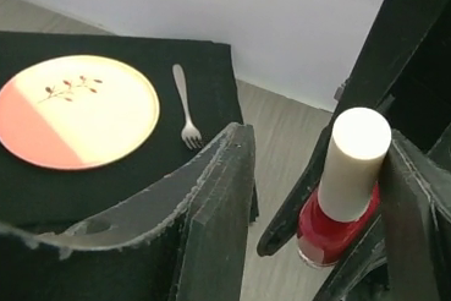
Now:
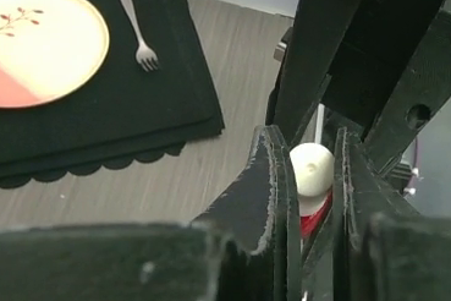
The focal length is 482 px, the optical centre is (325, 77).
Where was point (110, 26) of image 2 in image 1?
[162, 102]
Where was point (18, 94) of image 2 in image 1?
[66, 157]
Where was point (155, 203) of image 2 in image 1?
hidden
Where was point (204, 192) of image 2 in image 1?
hidden
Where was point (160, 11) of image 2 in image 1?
[210, 94]
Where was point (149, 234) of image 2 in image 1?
on the gripper
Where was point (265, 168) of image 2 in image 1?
on the gripper
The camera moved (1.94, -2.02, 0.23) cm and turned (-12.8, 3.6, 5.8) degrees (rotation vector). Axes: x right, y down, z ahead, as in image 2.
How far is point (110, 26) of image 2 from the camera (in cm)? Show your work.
Match in image 1: (162, 102)
Lens distortion: small
Corrected for the turn = (162, 102) rotated by (12.8, -3.6, -5.8) degrees = (124, 12)
Shift in x = 124 - 110 = 14 px
Pixels from centre = 124 - 325 = -201 px
Depth = (focal length * move right - pixels from centre * move ahead) / shift = (482 * 1.94 - (-201) * 0.23) / 14 = (935.08 - (-46.23)) / 14 = 981.31 / 14 = 70.1 cm
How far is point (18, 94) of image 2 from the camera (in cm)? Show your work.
Match in image 1: (66, 157)
Lens distortion: small
Corrected for the turn = (66, 157) rotated by (12.8, -3.6, -5.8) degrees = (35, 77)
Shift in x = 35 - 18 = 17 px
Pixels from centre = 35 - 325 = -290 px
Depth = (focal length * move right - pixels from centre * move ahead) / shift = (482 * 1.94 - (-290) * 0.23) / 17 = (935.08 - (-66.7)) / 17 = 1001.78 / 17 = 58.9 cm
